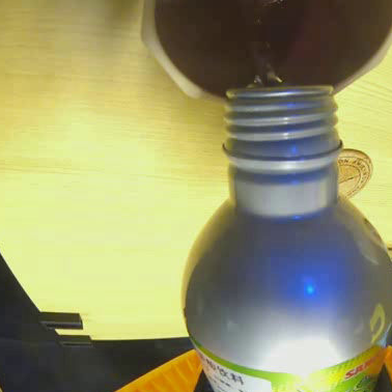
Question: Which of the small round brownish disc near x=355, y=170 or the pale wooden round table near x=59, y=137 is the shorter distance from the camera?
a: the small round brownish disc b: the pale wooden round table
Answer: b

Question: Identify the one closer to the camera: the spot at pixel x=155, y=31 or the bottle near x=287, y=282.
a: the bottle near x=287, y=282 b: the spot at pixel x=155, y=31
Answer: a

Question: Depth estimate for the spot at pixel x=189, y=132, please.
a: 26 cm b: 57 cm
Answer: a

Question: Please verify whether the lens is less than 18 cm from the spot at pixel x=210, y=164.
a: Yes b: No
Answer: b

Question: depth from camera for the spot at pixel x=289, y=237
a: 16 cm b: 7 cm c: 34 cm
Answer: b

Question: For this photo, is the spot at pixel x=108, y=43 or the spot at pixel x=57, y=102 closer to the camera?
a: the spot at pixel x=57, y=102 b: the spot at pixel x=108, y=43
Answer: b

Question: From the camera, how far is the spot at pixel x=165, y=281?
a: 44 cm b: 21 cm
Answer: a

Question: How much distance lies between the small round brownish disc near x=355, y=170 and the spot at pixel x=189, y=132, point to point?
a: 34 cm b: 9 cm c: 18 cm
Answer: c

